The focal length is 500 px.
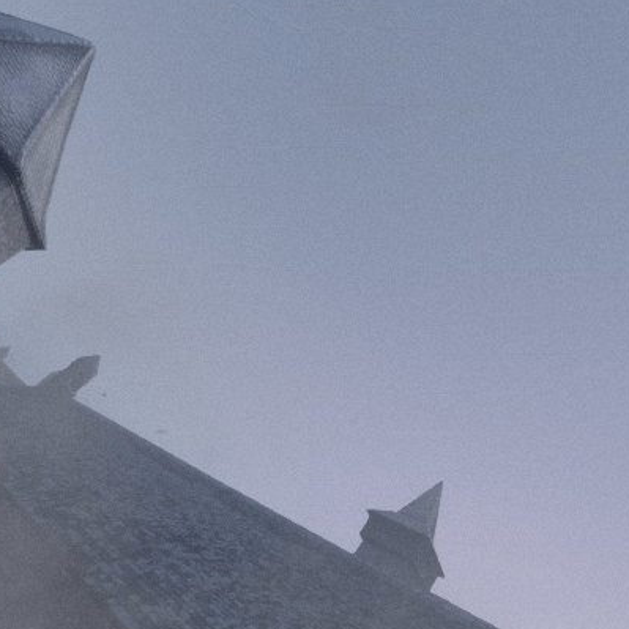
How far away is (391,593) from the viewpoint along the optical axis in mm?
16172

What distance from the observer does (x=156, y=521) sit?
18052 millimetres

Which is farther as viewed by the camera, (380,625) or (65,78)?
(380,625)

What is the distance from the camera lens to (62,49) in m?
12.3

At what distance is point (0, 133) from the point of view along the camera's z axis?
32.3 ft

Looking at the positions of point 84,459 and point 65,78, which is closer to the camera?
point 65,78

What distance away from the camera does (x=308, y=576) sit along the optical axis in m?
16.1

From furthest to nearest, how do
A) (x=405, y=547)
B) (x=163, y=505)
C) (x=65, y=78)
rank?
(x=405, y=547), (x=163, y=505), (x=65, y=78)

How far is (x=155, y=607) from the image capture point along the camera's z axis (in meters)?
12.6

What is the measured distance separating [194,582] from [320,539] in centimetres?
631

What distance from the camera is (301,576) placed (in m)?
16.0

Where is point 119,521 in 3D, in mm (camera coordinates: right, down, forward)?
(-7039, 7441, 17302)

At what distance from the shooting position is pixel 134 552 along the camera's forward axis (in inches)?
598

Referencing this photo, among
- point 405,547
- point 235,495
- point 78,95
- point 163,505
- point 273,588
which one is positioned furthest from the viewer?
point 405,547

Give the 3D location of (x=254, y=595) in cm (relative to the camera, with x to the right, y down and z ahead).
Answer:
(-177, 815, 1412)

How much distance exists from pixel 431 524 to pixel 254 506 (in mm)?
15384

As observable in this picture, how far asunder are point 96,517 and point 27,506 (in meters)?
2.43

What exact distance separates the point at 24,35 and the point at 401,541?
29.6 meters

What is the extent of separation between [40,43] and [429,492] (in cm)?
3190

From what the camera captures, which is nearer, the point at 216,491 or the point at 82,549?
the point at 82,549

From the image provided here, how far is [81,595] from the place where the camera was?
13.0 meters

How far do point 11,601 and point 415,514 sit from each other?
24282 millimetres

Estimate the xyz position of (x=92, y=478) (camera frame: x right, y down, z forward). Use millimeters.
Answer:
(-9736, 7202, 21075)
